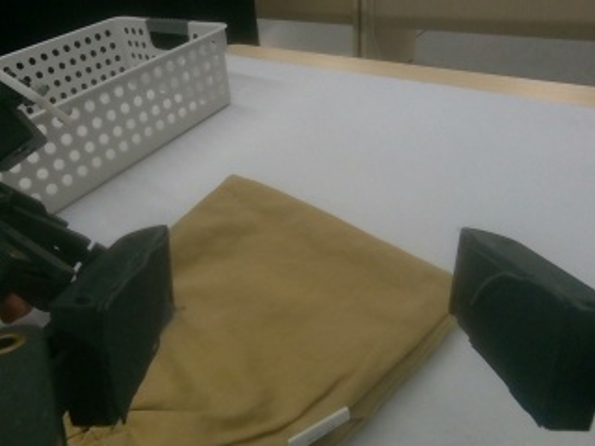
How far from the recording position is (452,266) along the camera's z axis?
0.830 feet

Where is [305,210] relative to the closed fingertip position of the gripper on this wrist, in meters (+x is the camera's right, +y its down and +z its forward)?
(0.003, -0.017, 0.165)

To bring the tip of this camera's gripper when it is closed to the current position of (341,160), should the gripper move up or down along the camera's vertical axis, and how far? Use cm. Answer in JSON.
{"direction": "up", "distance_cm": 6.3}

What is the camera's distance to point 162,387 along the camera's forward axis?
0.679 ft

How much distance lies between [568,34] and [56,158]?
1620mm

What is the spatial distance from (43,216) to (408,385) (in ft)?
0.723

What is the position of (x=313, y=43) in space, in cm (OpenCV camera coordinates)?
(7.2, -83.8, 188.7)

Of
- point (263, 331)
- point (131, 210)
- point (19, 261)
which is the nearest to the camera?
point (19, 261)

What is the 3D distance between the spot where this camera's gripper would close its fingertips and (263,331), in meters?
0.130

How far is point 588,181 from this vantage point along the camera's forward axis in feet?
0.996

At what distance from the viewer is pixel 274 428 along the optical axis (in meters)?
0.188

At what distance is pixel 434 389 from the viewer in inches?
7.75

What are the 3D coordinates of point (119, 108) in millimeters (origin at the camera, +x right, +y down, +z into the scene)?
(-158, -102, 350)

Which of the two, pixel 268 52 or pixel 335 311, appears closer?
pixel 335 311

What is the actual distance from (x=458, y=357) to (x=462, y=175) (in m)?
0.162

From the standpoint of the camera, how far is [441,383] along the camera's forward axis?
0.652 feet

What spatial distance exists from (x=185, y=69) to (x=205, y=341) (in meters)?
0.281

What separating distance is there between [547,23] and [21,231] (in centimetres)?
166.1

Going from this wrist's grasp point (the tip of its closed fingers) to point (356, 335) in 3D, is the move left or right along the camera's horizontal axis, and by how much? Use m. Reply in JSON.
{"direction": "right", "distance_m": 0.029}

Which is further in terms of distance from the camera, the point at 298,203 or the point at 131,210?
the point at 131,210

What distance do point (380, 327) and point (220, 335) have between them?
0.294ft

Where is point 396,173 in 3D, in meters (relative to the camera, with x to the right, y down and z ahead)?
(0.080, -0.040, 0.331)

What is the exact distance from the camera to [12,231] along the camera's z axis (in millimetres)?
165

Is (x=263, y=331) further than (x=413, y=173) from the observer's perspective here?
No

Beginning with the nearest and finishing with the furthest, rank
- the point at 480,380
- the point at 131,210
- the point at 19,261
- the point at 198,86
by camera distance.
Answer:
the point at 19,261, the point at 480,380, the point at 131,210, the point at 198,86

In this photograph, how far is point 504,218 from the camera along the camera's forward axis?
282 mm

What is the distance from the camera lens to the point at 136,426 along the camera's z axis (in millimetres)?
191
